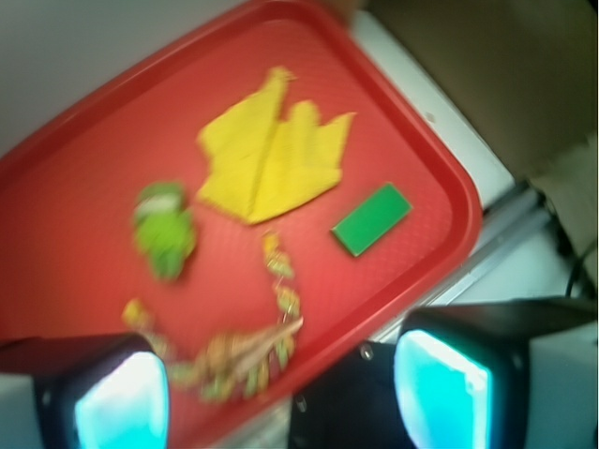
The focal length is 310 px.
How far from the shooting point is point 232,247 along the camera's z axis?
25.2 centimetres

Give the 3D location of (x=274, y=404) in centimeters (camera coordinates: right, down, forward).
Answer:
(-1.8, 13.3, 22.2)

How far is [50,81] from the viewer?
25.3 centimetres

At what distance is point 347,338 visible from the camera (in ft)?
0.76

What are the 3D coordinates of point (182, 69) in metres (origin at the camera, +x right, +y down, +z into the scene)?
(-0.108, -0.144, 0.277)

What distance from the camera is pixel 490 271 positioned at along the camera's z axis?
0.28m

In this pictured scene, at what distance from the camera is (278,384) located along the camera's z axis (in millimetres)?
223

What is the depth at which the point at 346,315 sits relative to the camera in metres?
0.25

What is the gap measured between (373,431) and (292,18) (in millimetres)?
359

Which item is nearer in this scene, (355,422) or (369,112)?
(355,422)

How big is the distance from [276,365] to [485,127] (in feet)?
0.90

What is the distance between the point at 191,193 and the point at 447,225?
0.715ft

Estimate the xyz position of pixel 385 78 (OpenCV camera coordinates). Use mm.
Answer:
(75, -127, 268)

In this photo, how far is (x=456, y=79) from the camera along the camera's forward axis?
27.4 centimetres

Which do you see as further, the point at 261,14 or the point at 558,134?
the point at 261,14

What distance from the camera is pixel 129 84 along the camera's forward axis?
26.3cm

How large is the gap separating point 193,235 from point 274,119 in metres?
0.12

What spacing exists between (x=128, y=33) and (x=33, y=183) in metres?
0.16

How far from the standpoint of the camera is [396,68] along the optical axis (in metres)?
0.29

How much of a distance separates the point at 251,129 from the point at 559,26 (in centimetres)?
22.5
